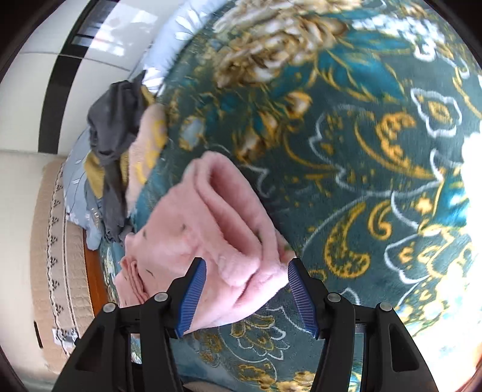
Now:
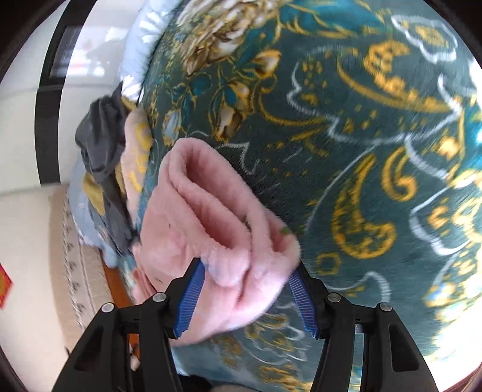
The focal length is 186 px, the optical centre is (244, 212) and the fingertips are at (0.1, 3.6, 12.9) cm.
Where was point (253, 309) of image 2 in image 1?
[249, 308]
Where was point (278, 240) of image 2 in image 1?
[282, 254]
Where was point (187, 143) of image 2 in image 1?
[215, 157]
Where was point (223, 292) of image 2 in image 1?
[230, 291]
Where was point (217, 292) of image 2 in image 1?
[224, 291]
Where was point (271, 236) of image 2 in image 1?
[278, 250]
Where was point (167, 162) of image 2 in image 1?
[194, 170]
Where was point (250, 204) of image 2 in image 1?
[264, 222]
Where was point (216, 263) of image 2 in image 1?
[232, 265]
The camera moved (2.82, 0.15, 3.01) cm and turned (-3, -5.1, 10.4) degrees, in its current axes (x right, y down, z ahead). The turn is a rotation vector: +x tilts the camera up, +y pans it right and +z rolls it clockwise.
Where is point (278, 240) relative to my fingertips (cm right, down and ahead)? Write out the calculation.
Same point in image 1: (282, 254)
Lens distortion: too large to triangulate
Estimated depth ≈ 11.5 cm
Right of the camera = (x - centre x) * depth / focal length = (278 - 244) * 11.5 / 186 = 2.1 cm
Down from the camera = (y - centre y) * depth / focal length = (240 - 212) * 11.5 / 186 = 1.7 cm
Offset = (right, down, depth) - fingertips = (2.1, 1.7, 11.5) - (0.1, 3.6, 12.9) = (2.0, -1.9, -1.4) cm
Between the fingers? no
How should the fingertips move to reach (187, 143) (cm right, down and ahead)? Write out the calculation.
Same point in image 1: (215, 157)
Lens distortion: too large to triangulate
Estimated depth ≈ 15.3 cm
Right of the camera ≈ -5.0 cm
Down from the camera ≈ -6.2 cm
Offset = (right, down, depth) - fingertips = (-5.0, -6.2, 15.3) - (0.1, 3.6, 12.9) = (-5.1, -9.8, 2.4) cm
Between the fingers? no
